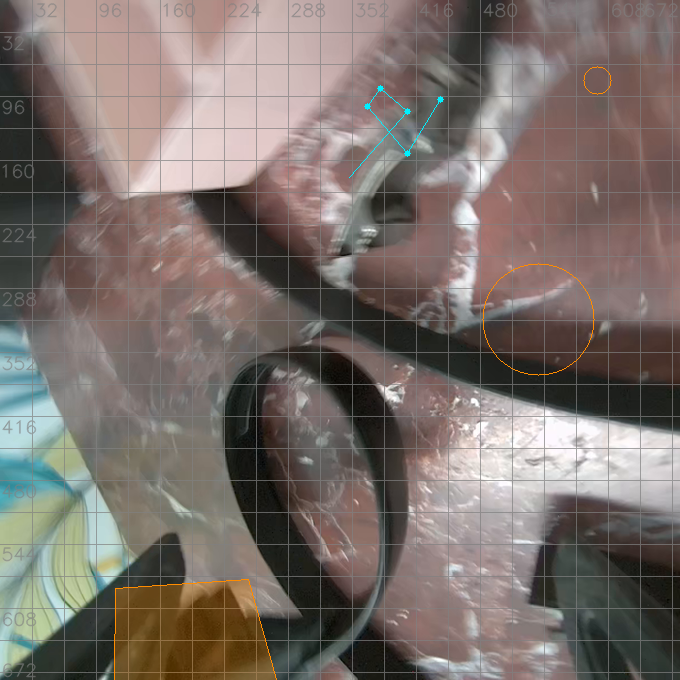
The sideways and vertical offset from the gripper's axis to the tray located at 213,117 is 2.5 inches left and 3.6 inches up.
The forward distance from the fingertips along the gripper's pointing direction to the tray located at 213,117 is 4.3 inches.
